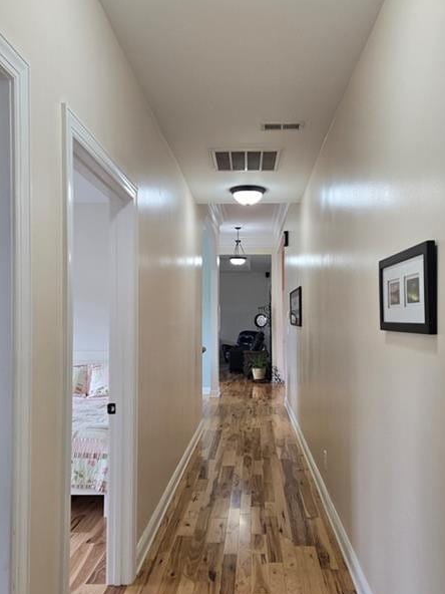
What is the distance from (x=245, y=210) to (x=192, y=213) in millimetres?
2185

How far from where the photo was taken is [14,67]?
3.88ft

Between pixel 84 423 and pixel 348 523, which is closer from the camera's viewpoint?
pixel 348 523

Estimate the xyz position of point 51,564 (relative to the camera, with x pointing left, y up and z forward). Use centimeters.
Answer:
(54, -84, 135)

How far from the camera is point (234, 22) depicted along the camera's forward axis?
1.97 meters

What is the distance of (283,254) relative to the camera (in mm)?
7431

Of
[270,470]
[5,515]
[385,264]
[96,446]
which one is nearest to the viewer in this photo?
[5,515]

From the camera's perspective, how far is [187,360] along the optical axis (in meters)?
4.33

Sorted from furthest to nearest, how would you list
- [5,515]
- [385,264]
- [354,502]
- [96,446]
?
1. [96,446]
2. [354,502]
3. [385,264]
4. [5,515]

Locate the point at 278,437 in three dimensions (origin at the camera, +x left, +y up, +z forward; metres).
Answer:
(-0.66, -1.67, 5.05)

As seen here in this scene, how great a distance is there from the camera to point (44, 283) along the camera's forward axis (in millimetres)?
1342

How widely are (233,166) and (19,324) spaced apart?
2938 mm

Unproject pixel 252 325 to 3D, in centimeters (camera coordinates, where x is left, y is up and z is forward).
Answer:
(-91, -89, 1324)

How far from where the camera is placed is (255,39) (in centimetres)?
209

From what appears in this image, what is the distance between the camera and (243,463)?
417 centimetres

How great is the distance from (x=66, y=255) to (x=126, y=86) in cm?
120

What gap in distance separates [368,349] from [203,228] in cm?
420

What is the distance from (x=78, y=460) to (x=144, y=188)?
196cm

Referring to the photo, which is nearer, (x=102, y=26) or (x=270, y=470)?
(x=102, y=26)

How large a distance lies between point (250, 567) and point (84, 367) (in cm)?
274

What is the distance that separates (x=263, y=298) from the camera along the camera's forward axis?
13.3 m

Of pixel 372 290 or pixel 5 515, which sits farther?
pixel 372 290

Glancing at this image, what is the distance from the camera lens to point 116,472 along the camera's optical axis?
7.32ft
